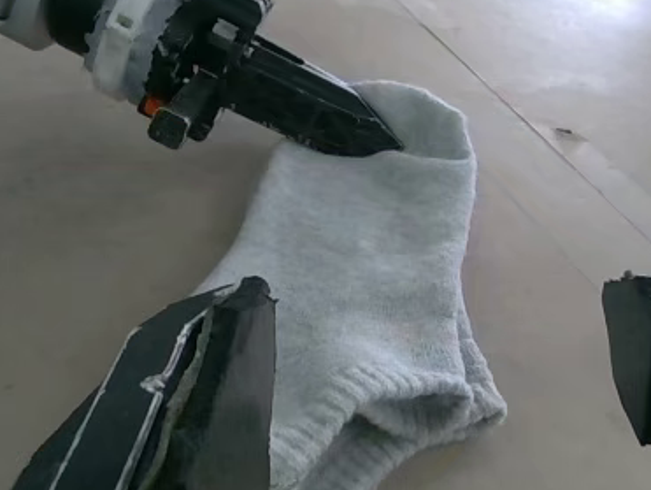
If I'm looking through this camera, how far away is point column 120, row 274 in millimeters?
It's about 239 millimeters away.
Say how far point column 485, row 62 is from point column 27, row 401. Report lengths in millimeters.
Roughly 262 millimeters.
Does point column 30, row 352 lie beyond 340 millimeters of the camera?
no
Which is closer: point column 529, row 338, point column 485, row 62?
Point column 529, row 338, it seems.
